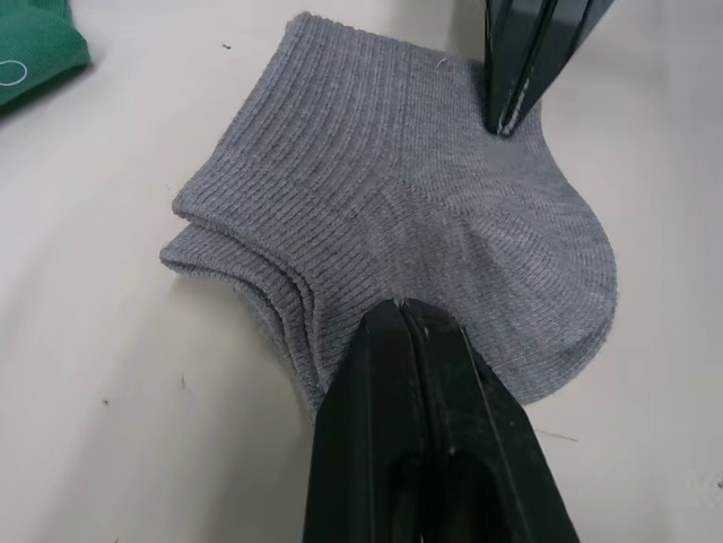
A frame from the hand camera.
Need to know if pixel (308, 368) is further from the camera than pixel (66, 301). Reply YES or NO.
NO
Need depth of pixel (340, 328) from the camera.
Around 9.0 centimetres
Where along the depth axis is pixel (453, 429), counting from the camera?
Around 5.7 centimetres
